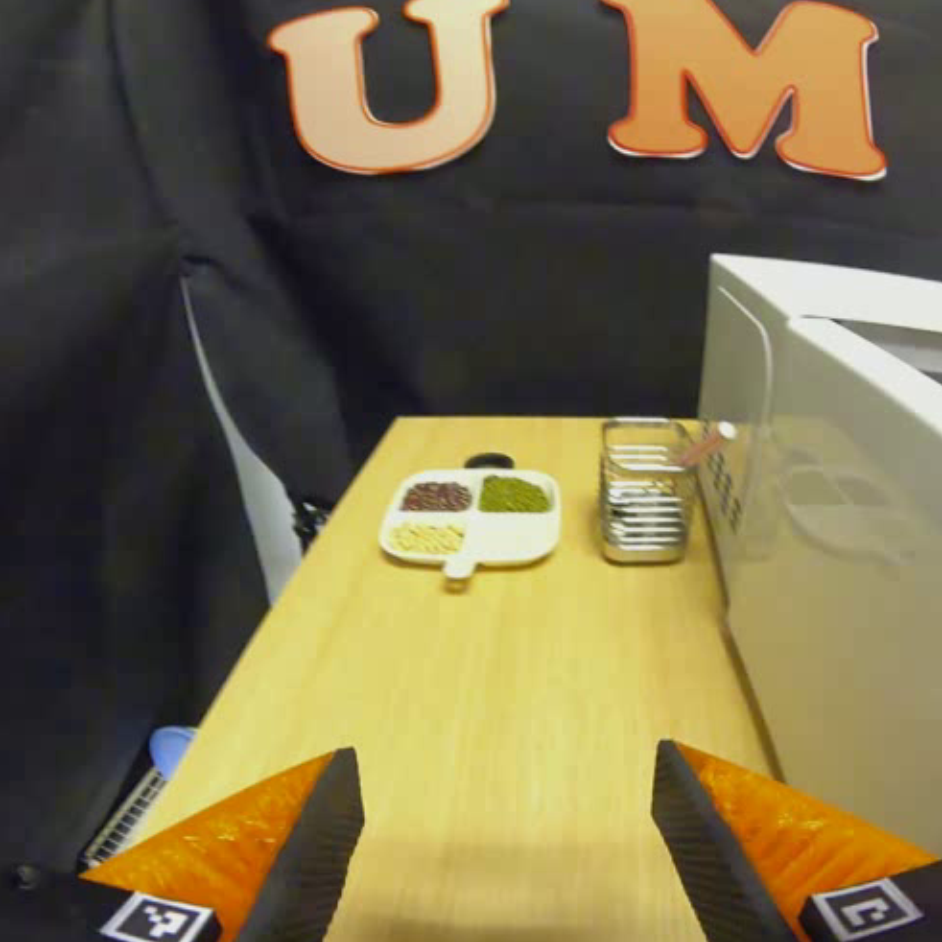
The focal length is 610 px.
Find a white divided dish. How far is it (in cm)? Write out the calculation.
Location: (507, 540)
Opposite edges: (382, 524), (559, 524)
Apparent size = 559 - 382 = 177 px
Actual size: about 15.6 cm
Depth = focal length * actual size / apparent size = 610 * 15.6 / 177 = 53.8 cm
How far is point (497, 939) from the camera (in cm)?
22.5
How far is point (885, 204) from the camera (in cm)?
57.9
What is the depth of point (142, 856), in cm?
8.2
